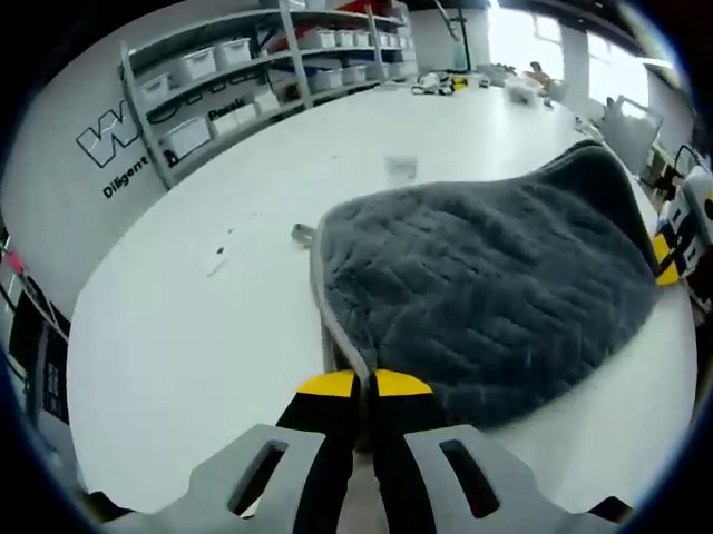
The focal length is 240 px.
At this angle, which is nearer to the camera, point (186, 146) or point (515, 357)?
point (515, 357)

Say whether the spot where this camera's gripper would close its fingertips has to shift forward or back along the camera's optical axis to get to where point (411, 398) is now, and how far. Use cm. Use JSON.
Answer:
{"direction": "back", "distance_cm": 4.8}

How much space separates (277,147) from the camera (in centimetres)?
48.6

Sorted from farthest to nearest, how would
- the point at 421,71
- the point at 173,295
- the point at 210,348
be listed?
the point at 421,71, the point at 173,295, the point at 210,348

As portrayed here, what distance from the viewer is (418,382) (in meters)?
0.087

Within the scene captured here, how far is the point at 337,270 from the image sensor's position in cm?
14.5

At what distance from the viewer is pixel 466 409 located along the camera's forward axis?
3.57 inches

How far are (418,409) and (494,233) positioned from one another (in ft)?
0.437

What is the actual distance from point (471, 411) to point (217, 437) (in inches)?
6.20

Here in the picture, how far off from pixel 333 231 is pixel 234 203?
0.796ft

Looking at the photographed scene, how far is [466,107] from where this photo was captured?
54.9 centimetres

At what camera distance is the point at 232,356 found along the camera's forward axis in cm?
14.8

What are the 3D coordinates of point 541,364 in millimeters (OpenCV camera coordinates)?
(96, 52, 90)

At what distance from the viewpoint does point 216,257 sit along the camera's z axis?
0.233 meters

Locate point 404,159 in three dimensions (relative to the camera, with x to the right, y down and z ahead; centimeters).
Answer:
(6.3, -15.1, 30.9)

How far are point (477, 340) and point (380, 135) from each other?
0.415 m

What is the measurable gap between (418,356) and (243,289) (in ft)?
0.518

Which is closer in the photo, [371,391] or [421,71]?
[371,391]

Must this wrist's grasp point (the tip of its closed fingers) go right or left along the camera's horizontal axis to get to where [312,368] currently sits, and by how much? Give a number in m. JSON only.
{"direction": "left", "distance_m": 0.027}

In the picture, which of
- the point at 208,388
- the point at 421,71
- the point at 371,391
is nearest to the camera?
the point at 371,391

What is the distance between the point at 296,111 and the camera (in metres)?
2.377

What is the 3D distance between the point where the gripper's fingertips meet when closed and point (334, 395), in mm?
44

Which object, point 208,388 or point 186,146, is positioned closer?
point 208,388

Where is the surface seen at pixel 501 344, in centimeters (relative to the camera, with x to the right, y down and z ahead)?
(7.5, 4.1, 10.4)

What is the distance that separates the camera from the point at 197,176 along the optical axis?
537 mm

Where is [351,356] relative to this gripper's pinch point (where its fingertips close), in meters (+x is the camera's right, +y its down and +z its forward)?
(-0.002, -0.007, -0.018)

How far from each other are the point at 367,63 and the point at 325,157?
3.909m
